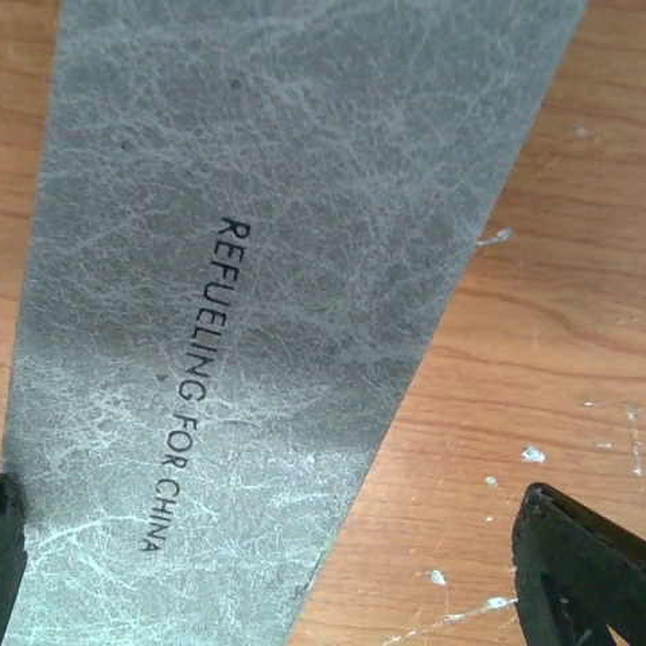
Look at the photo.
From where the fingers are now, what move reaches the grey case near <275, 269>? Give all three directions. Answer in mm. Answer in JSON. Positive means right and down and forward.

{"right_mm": 1, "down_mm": -43, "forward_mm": 4}

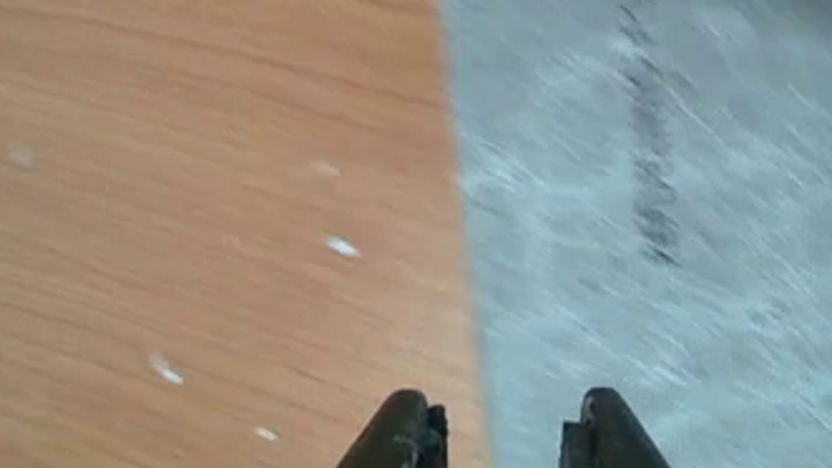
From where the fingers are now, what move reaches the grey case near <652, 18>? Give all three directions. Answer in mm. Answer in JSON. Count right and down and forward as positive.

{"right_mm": 21, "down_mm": -17, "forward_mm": 61}

